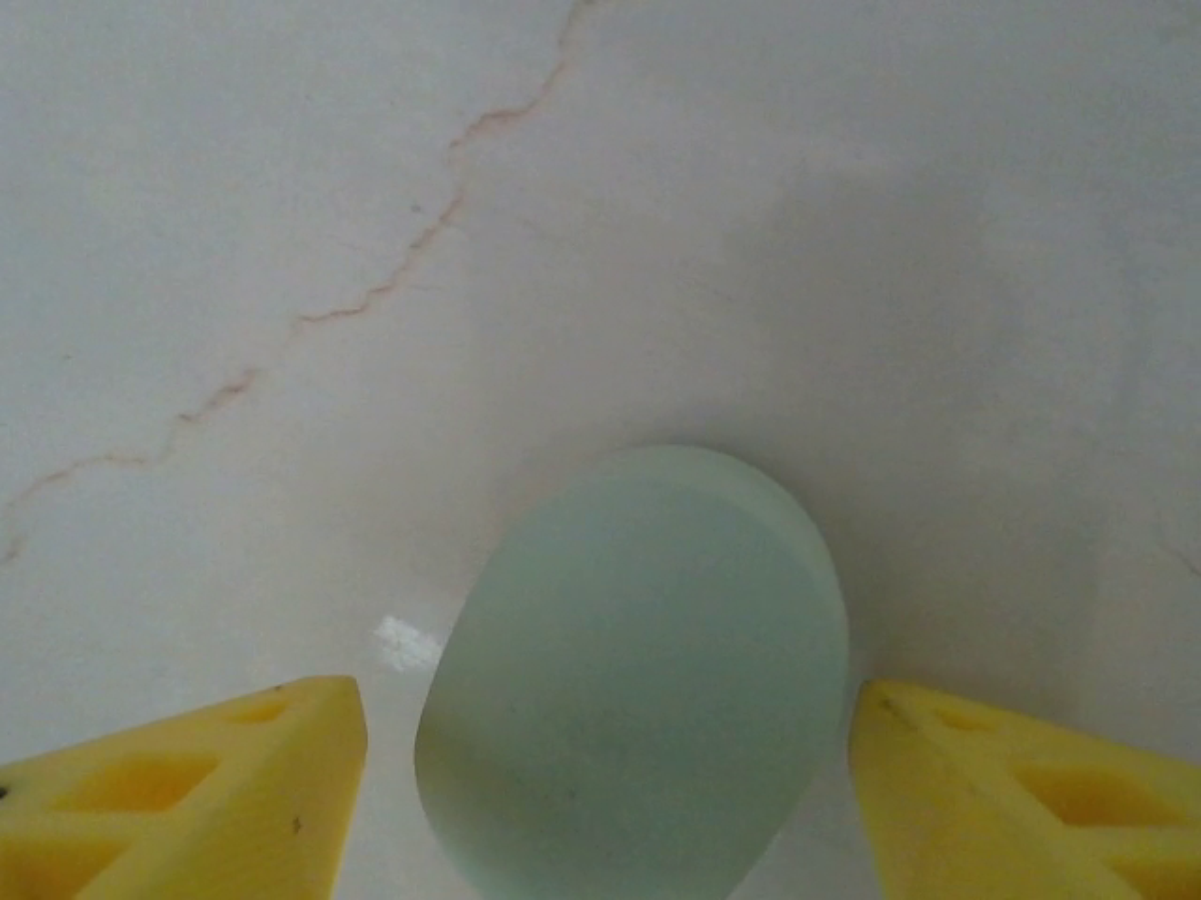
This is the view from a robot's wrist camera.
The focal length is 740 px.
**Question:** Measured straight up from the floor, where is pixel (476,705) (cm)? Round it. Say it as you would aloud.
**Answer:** Two centimetres.

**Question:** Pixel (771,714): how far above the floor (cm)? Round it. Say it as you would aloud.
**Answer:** Two centimetres.

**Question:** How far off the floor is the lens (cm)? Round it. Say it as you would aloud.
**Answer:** Nine centimetres.

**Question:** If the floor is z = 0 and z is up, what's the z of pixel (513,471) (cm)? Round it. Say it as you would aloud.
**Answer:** Zero centimetres.

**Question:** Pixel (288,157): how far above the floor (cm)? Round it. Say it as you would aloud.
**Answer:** Zero centimetres.

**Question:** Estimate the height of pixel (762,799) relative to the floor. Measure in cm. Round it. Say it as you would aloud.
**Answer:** Two centimetres.

